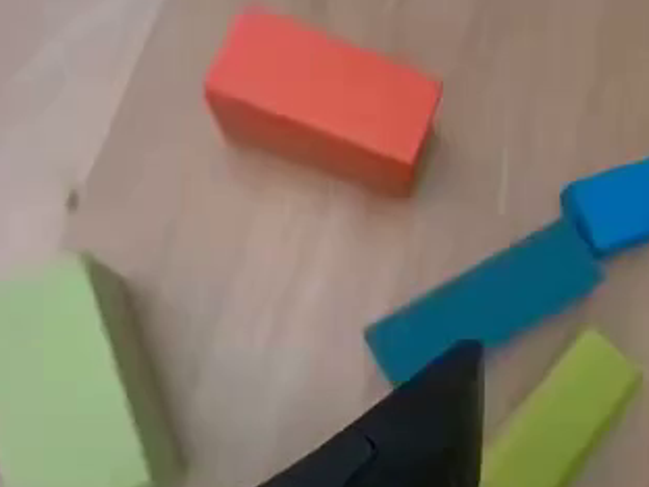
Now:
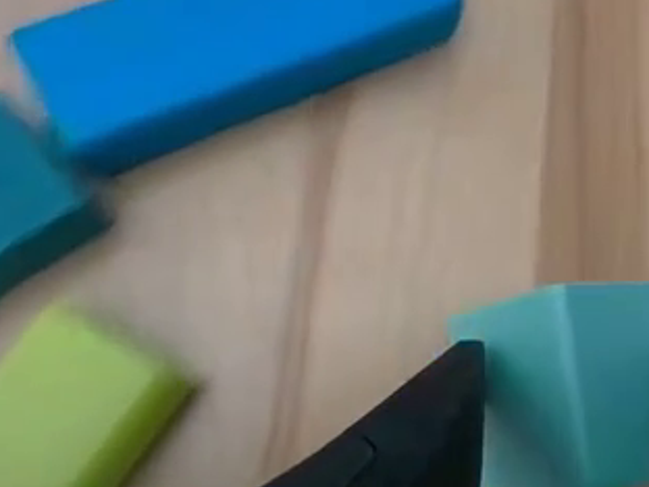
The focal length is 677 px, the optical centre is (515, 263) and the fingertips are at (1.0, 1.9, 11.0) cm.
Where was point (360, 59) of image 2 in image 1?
out of view
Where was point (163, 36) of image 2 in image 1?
[642, 193]
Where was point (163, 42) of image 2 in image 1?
[642, 197]
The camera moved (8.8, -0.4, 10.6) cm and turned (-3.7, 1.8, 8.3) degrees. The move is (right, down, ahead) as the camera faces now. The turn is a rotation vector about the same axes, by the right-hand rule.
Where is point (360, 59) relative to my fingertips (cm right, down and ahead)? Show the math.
Match in image 1: out of view, so can't triangulate
Depth: about 12.5 cm
Right of the camera = (x - centre x) * depth / focal length = (360 - 515) * 12.5 / 677 = -2.9 cm
Down from the camera = (y - centre y) * depth / focal length = (59 - 263) * 12.5 / 677 = -3.8 cm
From the fingertips = (right, down, depth) - fingertips = (-2.9, -3.8, 12.5) - (1.0, 1.9, 11.0) = (-3.9, -5.7, 1.5) cm
Would the fingertips close on that exact spot? no
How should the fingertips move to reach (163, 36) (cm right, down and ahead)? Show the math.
Match in image 1: (642, 193)
Lens distortion: small
Without the rotation = (642, 193) rotated by (3.7, -1.8, -8.3) degrees = (607, 133)
Disparity in x = 607 - 163 = 444 px
Pixels from centre = 607 - 515 = 92 px
Depth = (focal length * move right - pixels from centre * move ahead) / disparity = (677 * 8.8 - 92 * 10.6) / 444 = (5957.6 - 975.2) / 444 = 4982.4 / 444 = 11.2 cm
Right of the camera = (x - centre x) * depth / focal length = (163 - 515) * 11.2 / 677 = -5.8 cm
Down from the camera = (y - centre y) * depth / focal length = (36 - 263) * 11.2 / 677 = -3.8 cm
From the fingertips = (right, down, depth) - fingertips = (-5.8, -3.8, 11.2) - (1.0, 1.9, 11.0) = (-6.8, -5.7, 0.2) cm
Would the fingertips close on that exact spot? no
